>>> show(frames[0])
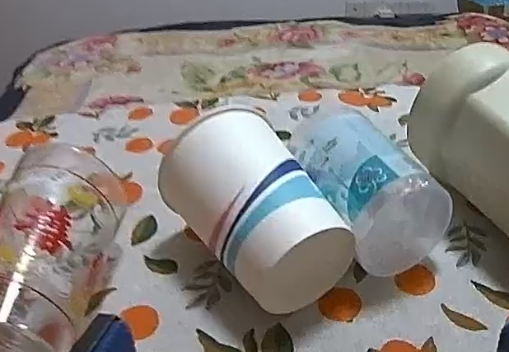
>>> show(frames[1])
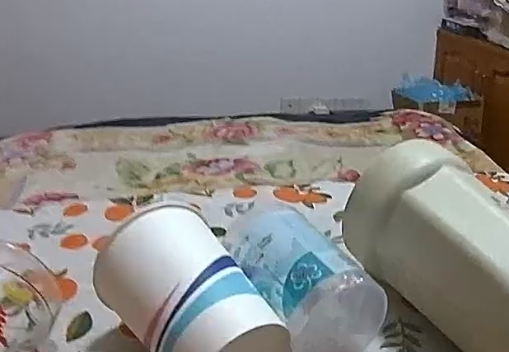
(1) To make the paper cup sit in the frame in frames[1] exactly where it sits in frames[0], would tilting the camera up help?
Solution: no
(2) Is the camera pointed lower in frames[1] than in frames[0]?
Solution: no
